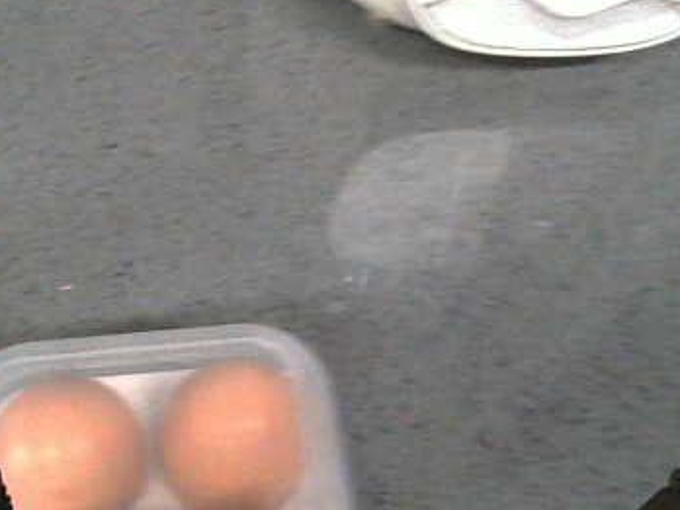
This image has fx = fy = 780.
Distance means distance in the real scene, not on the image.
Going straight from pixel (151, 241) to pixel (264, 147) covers 7cm.
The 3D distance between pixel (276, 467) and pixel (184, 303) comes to 10cm.
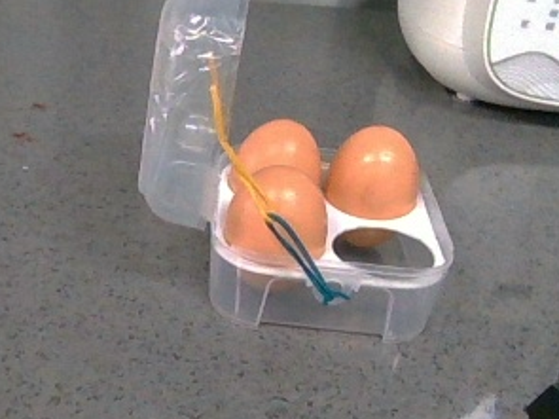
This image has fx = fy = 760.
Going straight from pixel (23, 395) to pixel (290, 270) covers 12cm.
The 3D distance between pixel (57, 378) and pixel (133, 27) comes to 45cm.
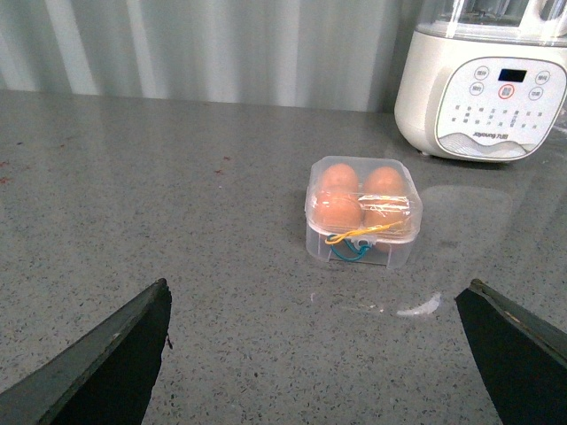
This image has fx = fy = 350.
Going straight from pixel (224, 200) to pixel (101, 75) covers 54cm.
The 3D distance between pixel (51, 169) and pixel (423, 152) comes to 53cm.
